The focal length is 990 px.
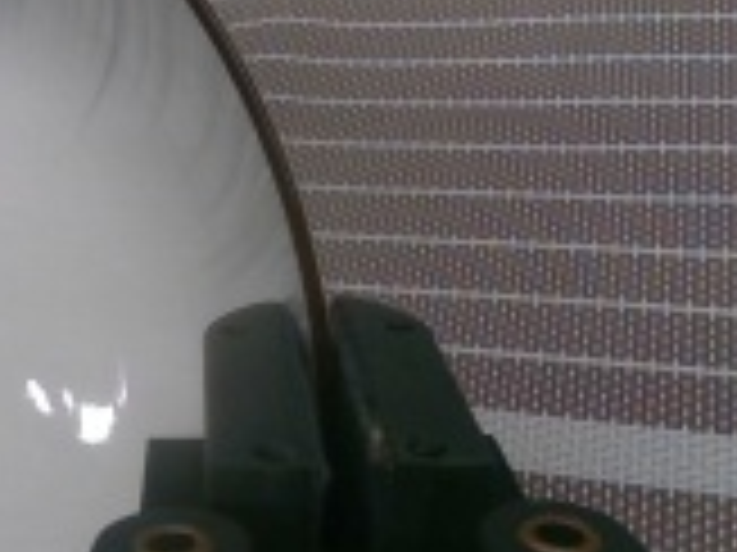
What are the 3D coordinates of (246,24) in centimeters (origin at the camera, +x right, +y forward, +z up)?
(-3.4, 26.4, 6.7)

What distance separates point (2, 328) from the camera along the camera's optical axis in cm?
15.0

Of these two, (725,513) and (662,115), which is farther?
(662,115)

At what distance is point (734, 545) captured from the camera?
0.175 m

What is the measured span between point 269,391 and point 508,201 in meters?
0.141

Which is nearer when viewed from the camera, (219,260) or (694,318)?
(219,260)

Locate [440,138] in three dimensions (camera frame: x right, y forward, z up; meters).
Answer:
(0.015, 0.233, 0.032)

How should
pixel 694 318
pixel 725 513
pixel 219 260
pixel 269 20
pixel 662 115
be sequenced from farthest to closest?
pixel 269 20 → pixel 662 115 → pixel 694 318 → pixel 725 513 → pixel 219 260

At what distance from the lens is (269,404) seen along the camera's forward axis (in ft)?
0.278

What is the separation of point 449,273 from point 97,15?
105mm

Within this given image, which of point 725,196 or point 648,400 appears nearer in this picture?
point 648,400

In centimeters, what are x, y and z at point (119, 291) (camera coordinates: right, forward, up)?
(-3.6, 13.8, -0.2)

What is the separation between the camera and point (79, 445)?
143 millimetres

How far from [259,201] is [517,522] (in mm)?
59

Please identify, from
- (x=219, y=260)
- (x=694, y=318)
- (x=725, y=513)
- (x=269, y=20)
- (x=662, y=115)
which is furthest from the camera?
(x=269, y=20)

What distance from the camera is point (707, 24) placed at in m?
0.239

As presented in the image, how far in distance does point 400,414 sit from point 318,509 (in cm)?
1.1

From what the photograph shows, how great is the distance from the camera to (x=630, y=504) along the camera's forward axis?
0.591 feet

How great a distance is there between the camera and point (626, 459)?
0.185 metres

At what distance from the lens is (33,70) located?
137 mm

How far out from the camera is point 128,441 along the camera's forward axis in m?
0.139

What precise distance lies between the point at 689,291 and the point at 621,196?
0.026 metres

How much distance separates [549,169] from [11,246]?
0.399ft
